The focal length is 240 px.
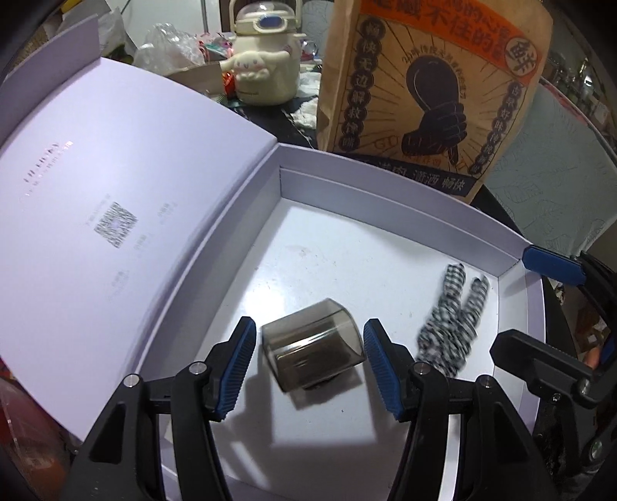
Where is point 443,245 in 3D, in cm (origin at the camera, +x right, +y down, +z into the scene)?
(11.2, -1.3, 17.1)

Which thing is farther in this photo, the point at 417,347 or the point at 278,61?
the point at 278,61

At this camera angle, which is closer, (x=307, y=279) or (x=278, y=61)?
(x=307, y=279)

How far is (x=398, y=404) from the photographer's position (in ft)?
0.205

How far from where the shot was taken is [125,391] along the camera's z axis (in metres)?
0.053

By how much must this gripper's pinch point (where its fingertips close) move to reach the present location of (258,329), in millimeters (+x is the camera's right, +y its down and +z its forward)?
(-32, 9, 15)

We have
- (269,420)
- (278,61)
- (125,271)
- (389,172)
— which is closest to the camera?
(125,271)

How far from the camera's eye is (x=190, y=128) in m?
0.119

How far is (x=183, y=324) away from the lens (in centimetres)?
11.1

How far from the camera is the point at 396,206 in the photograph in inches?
6.38

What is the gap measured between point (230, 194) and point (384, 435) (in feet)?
0.575

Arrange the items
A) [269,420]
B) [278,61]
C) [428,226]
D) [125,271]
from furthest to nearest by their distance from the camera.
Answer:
[278,61]
[428,226]
[269,420]
[125,271]

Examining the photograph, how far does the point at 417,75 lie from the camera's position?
0.329ft

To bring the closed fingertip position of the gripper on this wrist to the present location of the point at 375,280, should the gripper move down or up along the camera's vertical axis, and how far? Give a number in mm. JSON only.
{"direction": "up", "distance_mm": 20}

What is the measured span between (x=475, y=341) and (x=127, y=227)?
0.240 metres

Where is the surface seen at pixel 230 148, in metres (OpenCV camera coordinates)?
(-0.048, -0.070, 0.130)

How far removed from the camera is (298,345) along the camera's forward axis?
0.084 m

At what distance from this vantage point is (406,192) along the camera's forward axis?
0.489 ft

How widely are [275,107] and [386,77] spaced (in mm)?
235

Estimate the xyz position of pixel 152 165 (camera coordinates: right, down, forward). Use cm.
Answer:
(-8.7, -5.3, 10.3)

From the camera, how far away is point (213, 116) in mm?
130

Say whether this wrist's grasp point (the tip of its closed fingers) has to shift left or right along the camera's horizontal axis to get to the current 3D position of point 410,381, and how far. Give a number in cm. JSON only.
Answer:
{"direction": "right", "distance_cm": 3.6}

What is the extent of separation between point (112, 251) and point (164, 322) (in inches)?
1.72

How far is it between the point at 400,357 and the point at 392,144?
141mm

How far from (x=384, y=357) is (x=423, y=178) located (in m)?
0.151

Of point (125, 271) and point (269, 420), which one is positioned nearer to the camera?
point (125, 271)

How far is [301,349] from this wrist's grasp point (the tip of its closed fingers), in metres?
0.047
